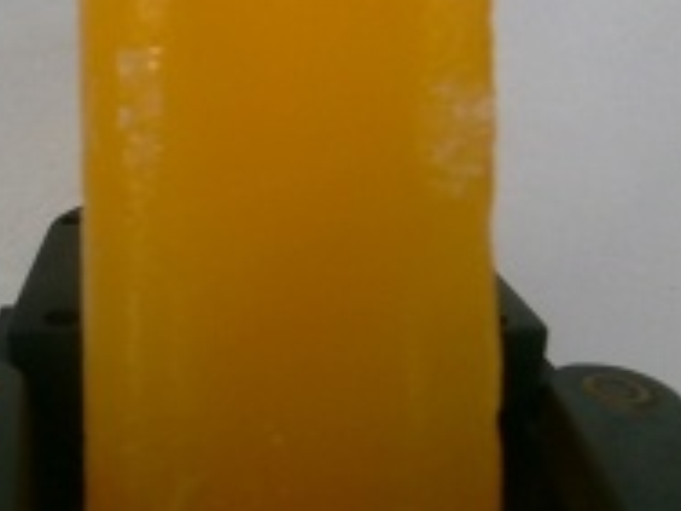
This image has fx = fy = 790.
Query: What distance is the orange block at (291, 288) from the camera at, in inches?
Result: 2.8 in
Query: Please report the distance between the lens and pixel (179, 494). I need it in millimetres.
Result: 67 mm
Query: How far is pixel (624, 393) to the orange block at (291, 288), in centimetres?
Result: 3.5 cm
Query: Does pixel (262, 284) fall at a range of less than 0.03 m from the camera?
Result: No
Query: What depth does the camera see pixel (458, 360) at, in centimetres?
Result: 7.5 cm
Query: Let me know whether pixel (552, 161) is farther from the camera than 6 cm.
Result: Yes
